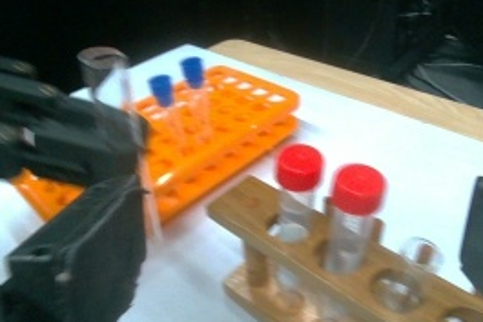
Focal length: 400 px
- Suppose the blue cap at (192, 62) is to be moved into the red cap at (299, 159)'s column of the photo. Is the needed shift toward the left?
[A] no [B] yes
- A
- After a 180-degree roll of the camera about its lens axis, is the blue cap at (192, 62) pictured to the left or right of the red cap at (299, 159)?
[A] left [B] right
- B
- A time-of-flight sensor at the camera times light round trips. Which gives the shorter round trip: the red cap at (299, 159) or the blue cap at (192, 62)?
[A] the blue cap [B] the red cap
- B
